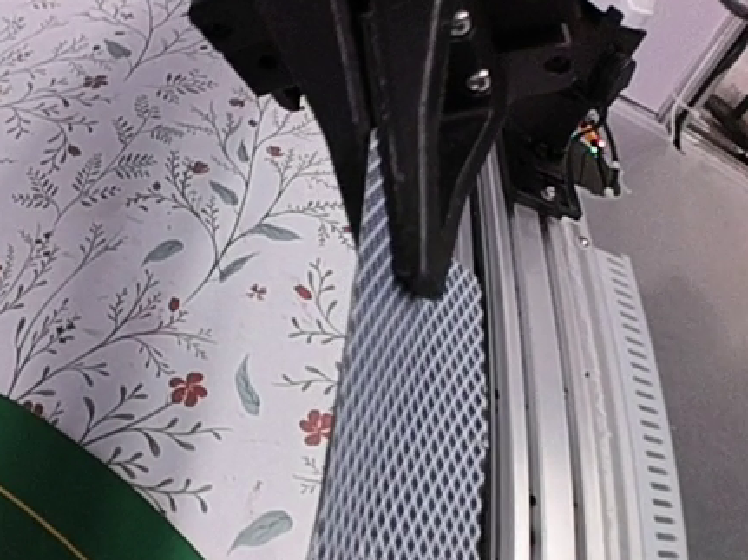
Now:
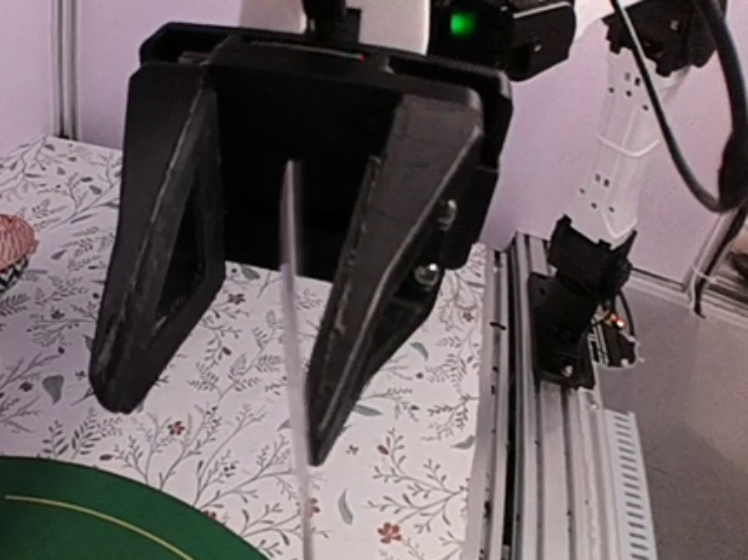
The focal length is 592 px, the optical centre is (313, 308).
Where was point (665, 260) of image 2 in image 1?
[643, 83]
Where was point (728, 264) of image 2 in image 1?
[699, 103]
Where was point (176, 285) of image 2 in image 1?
moved
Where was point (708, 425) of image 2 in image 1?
[708, 282]
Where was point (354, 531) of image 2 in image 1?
[263, 426]
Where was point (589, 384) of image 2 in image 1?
[574, 212]
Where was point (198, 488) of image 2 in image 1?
[17, 364]
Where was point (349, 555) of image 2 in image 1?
[256, 468]
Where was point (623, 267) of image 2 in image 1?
[625, 63]
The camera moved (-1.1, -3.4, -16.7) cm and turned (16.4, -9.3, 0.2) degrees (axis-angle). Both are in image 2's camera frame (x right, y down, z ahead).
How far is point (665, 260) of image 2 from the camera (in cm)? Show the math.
In image 1: (643, 83)
Lens distortion: too large to triangulate
Estimated depth ≈ 76.9 cm
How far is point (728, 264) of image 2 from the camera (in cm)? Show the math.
In image 1: (699, 103)
Lens distortion: too large to triangulate
Estimated depth ≈ 88.2 cm
